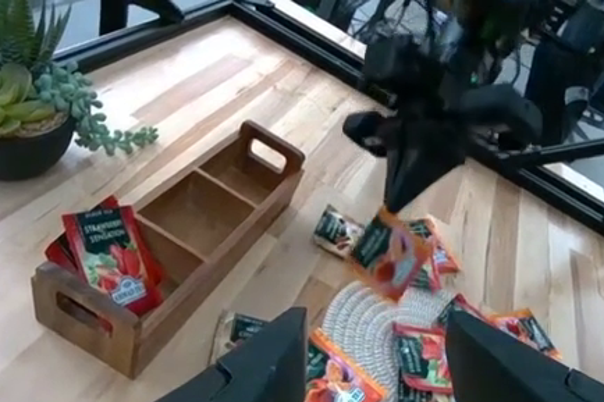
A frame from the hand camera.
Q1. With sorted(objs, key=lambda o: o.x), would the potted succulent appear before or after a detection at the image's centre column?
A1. before

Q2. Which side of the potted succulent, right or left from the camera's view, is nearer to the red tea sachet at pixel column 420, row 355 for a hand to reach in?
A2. right

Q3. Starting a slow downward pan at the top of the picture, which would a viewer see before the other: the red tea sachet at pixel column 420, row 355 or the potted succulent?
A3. the potted succulent

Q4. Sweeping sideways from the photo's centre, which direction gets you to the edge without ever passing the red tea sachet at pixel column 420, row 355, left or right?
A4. left

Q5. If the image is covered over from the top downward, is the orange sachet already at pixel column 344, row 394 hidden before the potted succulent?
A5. no

